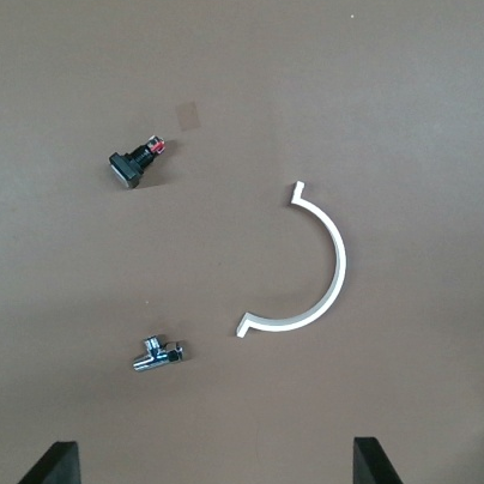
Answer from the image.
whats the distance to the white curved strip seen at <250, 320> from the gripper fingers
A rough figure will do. ~39 cm
